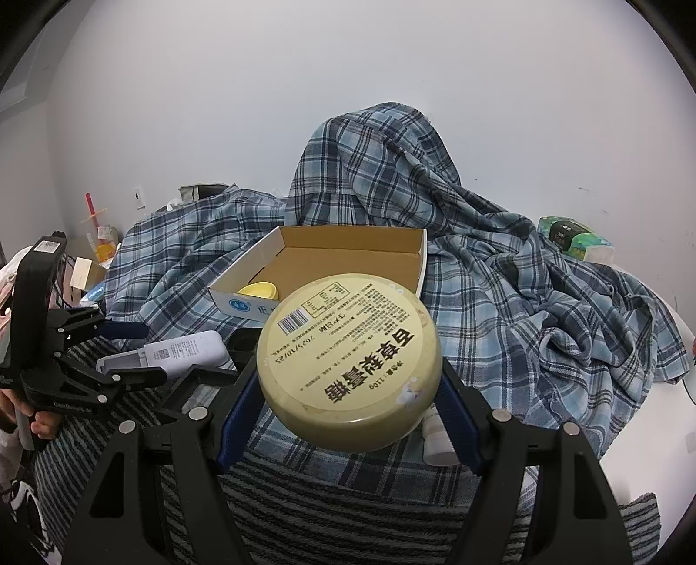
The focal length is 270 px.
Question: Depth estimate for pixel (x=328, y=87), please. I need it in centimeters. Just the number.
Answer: 43.3

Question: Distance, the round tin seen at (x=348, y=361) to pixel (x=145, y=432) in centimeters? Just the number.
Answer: 7.7

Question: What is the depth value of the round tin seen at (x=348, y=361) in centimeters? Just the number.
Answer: 8.9

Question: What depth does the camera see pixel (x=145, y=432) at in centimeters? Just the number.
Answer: 6.1

